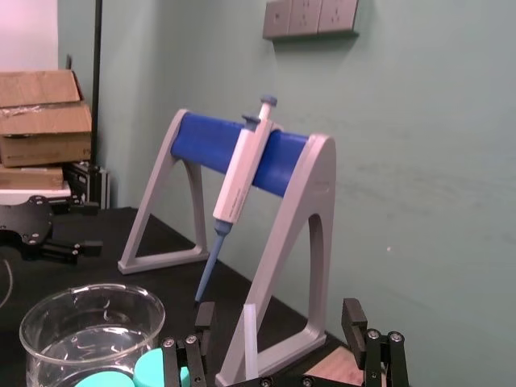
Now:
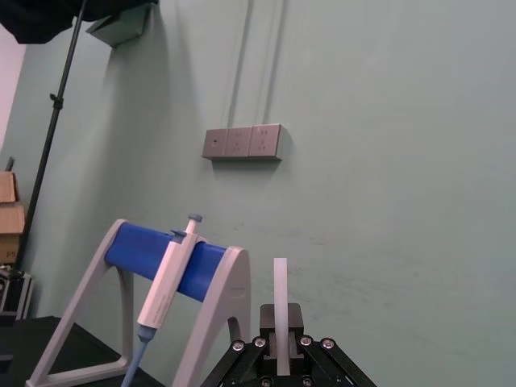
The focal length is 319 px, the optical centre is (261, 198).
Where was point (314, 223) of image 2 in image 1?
[396, 112]
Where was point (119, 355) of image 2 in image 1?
[194, 244]
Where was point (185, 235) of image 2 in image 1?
[258, 121]
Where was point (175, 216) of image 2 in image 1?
[235, 109]
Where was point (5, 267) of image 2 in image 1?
[84, 163]
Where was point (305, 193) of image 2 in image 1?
[387, 75]
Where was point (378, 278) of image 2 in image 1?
[472, 175]
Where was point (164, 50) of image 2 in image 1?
out of view
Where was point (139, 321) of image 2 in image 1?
[214, 215]
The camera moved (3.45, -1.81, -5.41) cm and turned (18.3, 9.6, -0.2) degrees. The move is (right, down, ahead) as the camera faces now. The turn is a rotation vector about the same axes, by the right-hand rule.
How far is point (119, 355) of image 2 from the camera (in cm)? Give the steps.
Same point in image 1: (194, 244)
Lens distortion: small
Without the rotation = (194, 244) rotated by (-18.3, -9.6, 0.2) degrees = (124, 363)
Disparity in y = 363 - 355 = 8 px, too small to triangulate
Estimated depth ≈ 62.7 cm
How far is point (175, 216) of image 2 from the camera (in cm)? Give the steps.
Same point in image 1: (235, 109)
Lens distortion: small
Without the rotation = (235, 109) rotated by (-18.3, -9.6, 0.2) degrees = (182, 212)
Disparity in x = 182 - 175 = 7 px, too small to triangulate
Estimated depth ≈ 102.5 cm
